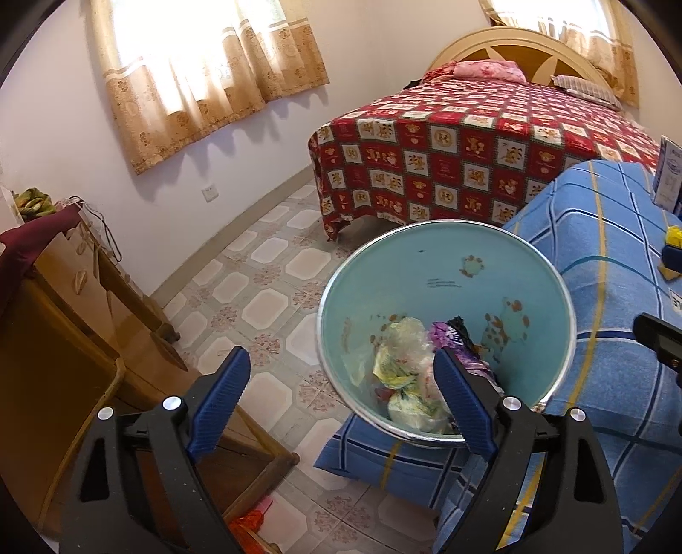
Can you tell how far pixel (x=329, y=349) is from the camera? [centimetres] Roughly 19.6 centimetres.
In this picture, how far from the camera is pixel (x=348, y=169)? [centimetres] About 93.1 centimetres.
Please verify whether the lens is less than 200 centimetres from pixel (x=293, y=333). Yes
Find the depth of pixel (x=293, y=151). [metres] Somewhere near 1.730 metres.
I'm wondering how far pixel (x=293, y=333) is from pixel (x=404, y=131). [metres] 0.796 metres
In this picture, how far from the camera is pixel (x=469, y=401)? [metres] Roughly 0.073 metres.
